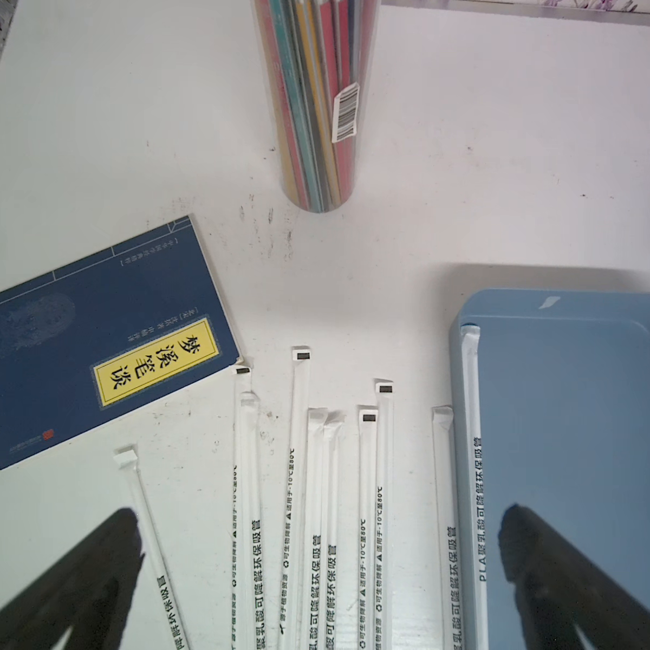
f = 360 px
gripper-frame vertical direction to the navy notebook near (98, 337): down
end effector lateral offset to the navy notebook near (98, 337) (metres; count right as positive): -0.180
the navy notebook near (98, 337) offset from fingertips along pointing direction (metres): 0.186
